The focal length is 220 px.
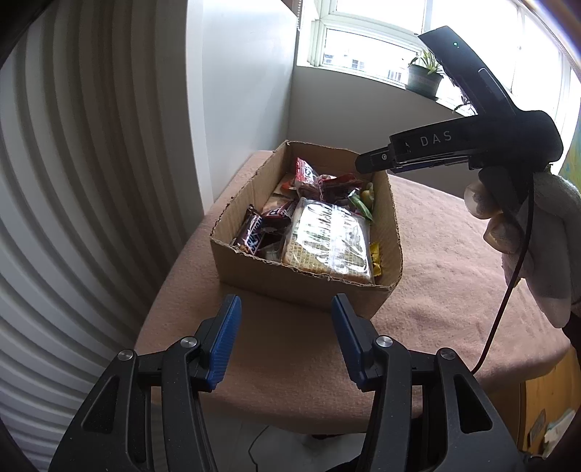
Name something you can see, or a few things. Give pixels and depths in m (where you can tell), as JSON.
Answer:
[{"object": "clear-wrapped cracker pack", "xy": [327, 240]}, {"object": "ribbed grey shutter", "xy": [73, 182]}, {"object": "open cardboard box", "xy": [301, 291], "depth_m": 0.179}, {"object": "pink cloth-covered table", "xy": [436, 291], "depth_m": 0.226}]

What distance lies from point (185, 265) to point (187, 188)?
0.328 ft

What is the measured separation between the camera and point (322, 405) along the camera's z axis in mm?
140

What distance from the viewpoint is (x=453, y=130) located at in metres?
0.086

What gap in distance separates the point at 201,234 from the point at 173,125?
5.37 inches

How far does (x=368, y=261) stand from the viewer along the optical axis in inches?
7.85

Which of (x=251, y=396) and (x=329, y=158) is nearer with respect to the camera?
(x=251, y=396)

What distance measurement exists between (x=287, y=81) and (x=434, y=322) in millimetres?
751

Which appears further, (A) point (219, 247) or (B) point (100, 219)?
(B) point (100, 219)

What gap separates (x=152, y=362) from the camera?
0.064m

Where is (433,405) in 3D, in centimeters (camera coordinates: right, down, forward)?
(4.9, 5.5, 4.7)

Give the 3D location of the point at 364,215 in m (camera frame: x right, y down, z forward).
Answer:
(0.105, -0.034, 0.286)

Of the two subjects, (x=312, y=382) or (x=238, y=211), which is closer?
(x=312, y=382)

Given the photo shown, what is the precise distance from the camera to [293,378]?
0.512ft

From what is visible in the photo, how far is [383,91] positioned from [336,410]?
87.4 cm

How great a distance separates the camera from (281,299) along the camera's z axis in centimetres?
20.4

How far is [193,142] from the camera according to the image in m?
0.215

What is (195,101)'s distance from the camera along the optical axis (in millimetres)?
193
